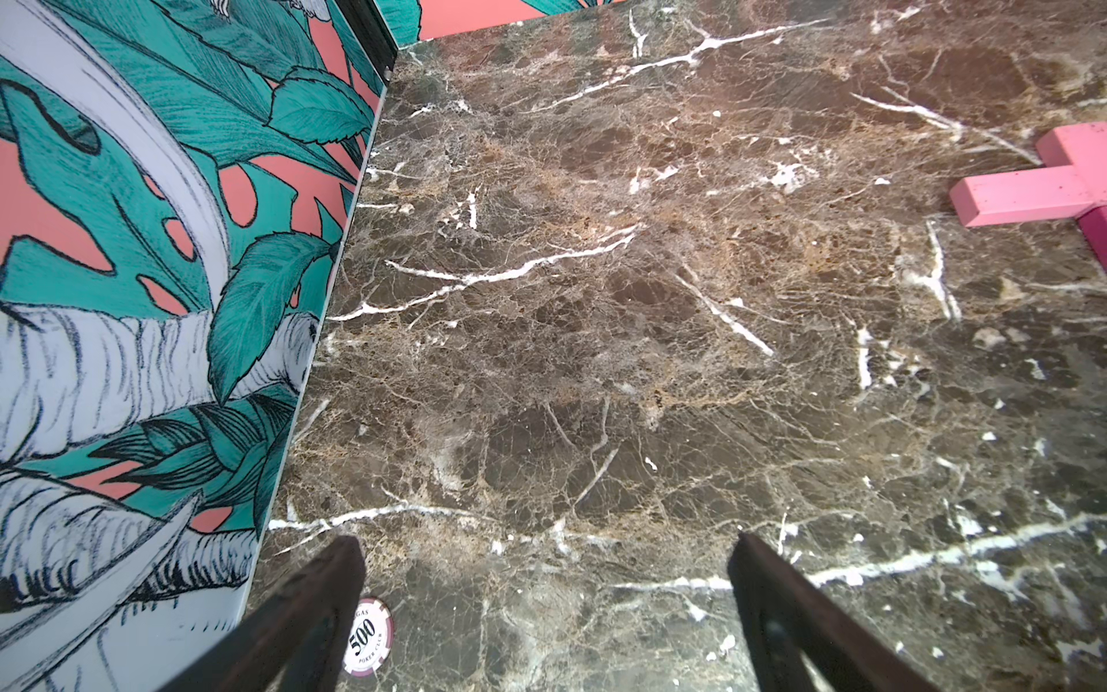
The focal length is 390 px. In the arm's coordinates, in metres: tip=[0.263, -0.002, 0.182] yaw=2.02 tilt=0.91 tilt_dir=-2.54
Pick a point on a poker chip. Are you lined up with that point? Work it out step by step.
Poker chip: at (368, 638)
Spot straight below the gripper: (596, 534)
Error right in the image: about -0.152 m
Error up in the image: about -0.057 m
Image right, in the arm's axes = (cos(yaw), sin(yaw)) = (cos(2.02), sin(2.02)) = (-0.434, 0.901)
Image up, in the arm's axes = (-sin(yaw), cos(yaw)) = (-0.901, -0.434)
Move = error right * image right + error up * image up = -0.152 * (-0.434, 0.901) + (-0.057) * (-0.901, -0.434) = (0.117, -0.112) m
New position = tip + move = (0.263, -0.002) + (0.117, -0.112) = (0.380, -0.114) m
Length of the move = sqrt(0.117^2 + (-0.112)^2) = 0.162 m
Lined up (within 0.02 m)? 0.162 >= 0.02, so no
